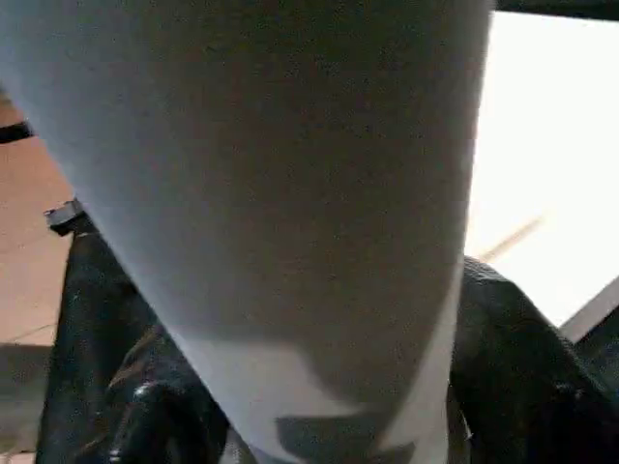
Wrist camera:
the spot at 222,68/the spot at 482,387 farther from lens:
the spot at 482,387
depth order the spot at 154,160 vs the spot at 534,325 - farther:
the spot at 534,325
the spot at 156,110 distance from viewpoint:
3.5 centimetres
